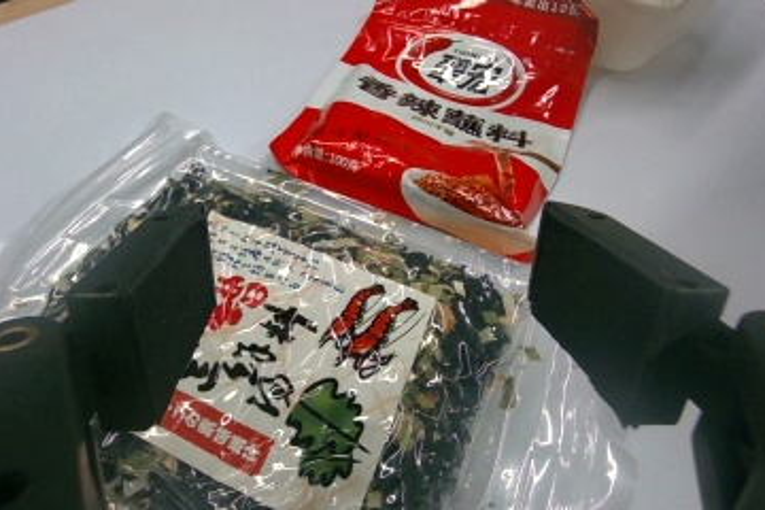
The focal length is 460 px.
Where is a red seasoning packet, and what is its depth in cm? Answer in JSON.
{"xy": [428, 132], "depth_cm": 26.2}
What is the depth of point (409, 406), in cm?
16.9
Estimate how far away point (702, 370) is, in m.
0.071
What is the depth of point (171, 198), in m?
0.226
